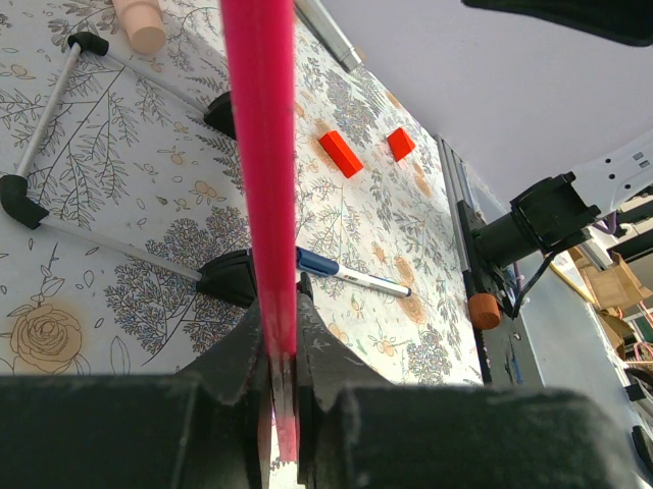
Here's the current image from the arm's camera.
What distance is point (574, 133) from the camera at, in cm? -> 85.0 centimetres
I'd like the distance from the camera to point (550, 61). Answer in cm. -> 76.6 centimetres
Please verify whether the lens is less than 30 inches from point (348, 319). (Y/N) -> Y
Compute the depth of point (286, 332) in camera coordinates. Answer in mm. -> 86 millimetres
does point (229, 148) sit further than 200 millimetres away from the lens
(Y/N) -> Y
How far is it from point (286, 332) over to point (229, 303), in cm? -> 17.0 centimetres
